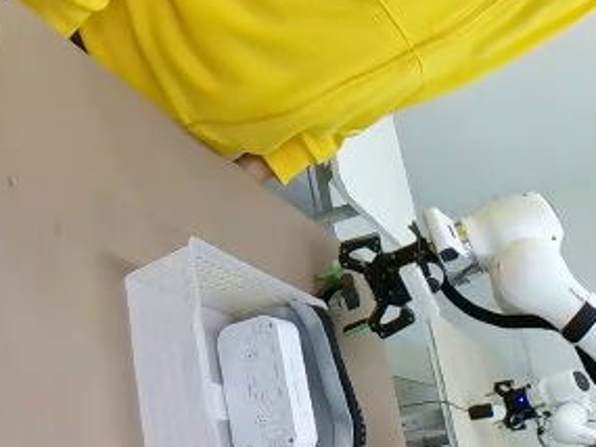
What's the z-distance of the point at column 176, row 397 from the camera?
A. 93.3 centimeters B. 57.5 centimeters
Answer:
B
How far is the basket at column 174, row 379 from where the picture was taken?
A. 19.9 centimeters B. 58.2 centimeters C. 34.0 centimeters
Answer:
B
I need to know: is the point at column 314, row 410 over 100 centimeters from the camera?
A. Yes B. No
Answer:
B
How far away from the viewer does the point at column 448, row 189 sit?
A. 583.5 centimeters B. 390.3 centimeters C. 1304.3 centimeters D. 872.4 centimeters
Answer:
B
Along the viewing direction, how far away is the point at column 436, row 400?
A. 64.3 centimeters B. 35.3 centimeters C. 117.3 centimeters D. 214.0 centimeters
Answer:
D
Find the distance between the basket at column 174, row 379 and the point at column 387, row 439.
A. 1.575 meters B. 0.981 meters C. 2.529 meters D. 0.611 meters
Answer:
D
